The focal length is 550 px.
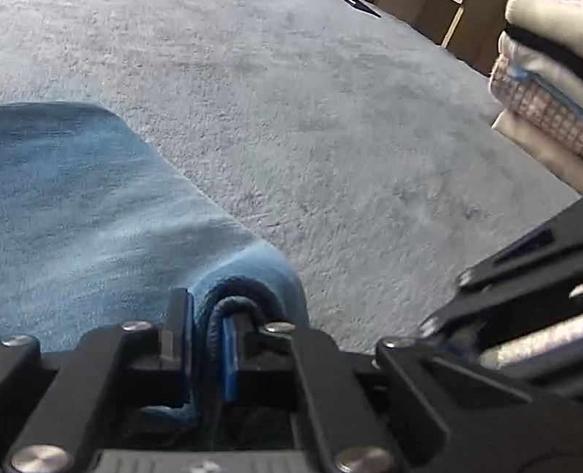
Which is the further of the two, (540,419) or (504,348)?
(504,348)

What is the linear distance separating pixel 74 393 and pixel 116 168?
0.199m

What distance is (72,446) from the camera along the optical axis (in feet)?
0.211

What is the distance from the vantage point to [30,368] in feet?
0.277

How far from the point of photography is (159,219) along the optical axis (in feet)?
0.793

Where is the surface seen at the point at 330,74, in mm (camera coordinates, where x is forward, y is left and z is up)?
(587, -46, 177)

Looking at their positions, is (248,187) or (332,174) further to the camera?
(332,174)

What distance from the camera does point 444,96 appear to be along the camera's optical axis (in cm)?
71.1

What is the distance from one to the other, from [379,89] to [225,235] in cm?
42.6

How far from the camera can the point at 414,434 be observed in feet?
0.268

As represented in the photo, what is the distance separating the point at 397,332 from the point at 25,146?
0.720ft

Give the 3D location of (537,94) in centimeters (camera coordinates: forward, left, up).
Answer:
(64.5, -32.6, 17.2)

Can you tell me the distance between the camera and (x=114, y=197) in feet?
0.798

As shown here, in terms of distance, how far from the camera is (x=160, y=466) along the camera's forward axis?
2.51 inches

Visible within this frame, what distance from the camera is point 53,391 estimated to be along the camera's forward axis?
76 millimetres

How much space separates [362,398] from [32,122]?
23.1 cm

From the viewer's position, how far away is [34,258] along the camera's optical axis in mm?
194

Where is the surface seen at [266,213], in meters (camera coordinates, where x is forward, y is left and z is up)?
(0.338, 0.016, 0.014)

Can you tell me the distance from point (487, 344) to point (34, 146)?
8.54 inches

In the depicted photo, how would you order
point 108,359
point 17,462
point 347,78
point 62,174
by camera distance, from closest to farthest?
1. point 17,462
2. point 108,359
3. point 62,174
4. point 347,78

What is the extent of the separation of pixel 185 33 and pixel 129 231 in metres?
0.359

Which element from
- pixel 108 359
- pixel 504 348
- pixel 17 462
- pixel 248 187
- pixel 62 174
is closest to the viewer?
pixel 17 462

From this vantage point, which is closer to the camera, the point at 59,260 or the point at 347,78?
the point at 59,260
